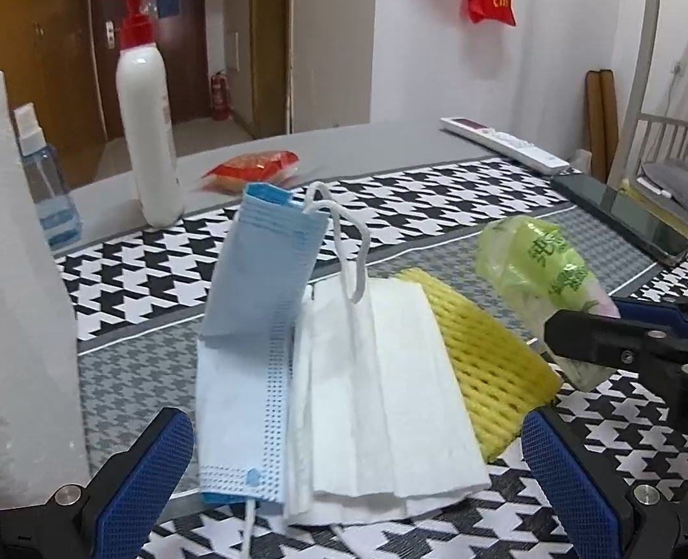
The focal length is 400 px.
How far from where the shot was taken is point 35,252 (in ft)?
0.523

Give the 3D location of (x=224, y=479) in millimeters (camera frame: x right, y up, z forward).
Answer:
(-44, -72, 127)

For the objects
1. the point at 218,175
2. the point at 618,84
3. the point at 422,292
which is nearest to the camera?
the point at 422,292

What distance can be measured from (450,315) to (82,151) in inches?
106.06

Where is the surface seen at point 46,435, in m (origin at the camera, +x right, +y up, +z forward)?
(-0.110, -0.056, 0.107)

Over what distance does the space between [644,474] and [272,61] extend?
9.309ft

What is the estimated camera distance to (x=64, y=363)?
0.161 metres

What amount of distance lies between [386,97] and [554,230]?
1320 millimetres

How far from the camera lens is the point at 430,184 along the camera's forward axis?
36.6 cm

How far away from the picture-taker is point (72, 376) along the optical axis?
16.7 cm

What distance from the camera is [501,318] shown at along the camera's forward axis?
8.69 inches

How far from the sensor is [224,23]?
114.34 inches

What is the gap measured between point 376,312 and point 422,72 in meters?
1.384

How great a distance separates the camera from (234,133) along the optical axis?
116.10 inches

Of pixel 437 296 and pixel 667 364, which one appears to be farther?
pixel 437 296

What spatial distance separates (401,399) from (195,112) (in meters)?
3.871

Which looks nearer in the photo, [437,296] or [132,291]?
[437,296]

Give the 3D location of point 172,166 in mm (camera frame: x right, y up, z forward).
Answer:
(-136, 90, 285)

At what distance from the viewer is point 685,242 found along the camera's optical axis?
0.286m

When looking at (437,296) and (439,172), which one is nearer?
(437,296)

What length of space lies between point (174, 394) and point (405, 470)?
11.5cm

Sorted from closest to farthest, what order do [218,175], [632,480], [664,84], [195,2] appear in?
[632,480] → [218,175] → [664,84] → [195,2]

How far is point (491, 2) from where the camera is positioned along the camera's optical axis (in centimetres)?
113.7
